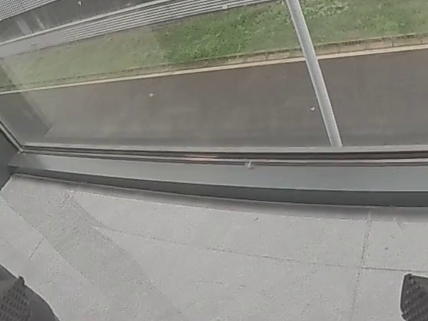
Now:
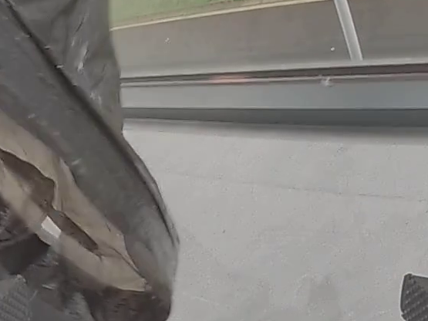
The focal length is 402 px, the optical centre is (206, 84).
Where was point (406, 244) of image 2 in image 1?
[294, 297]
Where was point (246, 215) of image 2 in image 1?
[178, 270]
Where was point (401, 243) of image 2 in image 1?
[290, 296]
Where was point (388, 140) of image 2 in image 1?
[292, 213]
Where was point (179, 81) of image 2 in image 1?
[136, 156]
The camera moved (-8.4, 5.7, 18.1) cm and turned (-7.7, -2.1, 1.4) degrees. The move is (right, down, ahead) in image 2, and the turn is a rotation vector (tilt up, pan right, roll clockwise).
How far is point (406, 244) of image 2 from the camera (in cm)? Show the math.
Same point in image 1: (294, 297)
Lens distortion: too large to triangulate
Depth ≈ 47.3 cm
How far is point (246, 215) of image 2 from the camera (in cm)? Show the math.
Same point in image 1: (178, 270)
Lens distortion: too large to triangulate
Depth ≈ 61.9 cm
